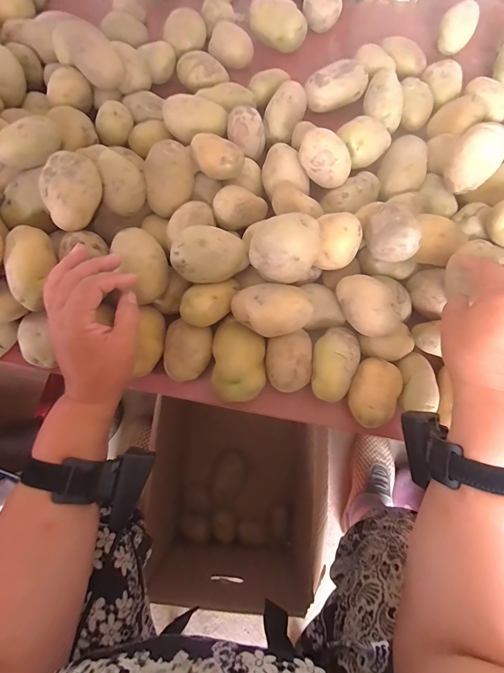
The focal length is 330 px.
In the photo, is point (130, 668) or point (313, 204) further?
point (313, 204)

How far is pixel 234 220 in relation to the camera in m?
0.408

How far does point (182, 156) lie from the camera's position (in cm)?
39.5

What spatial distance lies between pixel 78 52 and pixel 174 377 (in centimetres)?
41.7

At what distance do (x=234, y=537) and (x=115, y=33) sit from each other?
0.910 meters

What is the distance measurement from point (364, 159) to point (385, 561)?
49.0 cm

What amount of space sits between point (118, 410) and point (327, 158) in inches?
27.63

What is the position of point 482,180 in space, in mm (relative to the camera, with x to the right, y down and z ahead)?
(281, -189, 405)

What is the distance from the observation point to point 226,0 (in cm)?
50.8

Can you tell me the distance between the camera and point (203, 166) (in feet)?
1.304

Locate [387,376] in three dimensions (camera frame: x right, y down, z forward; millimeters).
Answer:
(148, 44, 362)

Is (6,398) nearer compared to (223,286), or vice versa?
(223,286)

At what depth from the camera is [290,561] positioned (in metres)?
0.646

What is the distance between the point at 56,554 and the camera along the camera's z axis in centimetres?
27.2

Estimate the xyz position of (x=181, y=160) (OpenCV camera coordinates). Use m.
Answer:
(-0.084, -0.209, 0.395)

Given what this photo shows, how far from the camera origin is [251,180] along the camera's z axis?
1.405 feet

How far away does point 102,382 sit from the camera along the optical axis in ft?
0.975

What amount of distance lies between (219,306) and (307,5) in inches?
20.04

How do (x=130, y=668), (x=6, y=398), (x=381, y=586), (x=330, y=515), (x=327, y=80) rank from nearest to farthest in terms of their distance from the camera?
(x=130, y=668) → (x=381, y=586) → (x=327, y=80) → (x=6, y=398) → (x=330, y=515)

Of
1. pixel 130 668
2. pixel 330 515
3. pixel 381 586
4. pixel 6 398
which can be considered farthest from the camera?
pixel 330 515

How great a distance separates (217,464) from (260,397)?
1.346 ft

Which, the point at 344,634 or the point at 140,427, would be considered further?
the point at 140,427

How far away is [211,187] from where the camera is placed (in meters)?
0.424
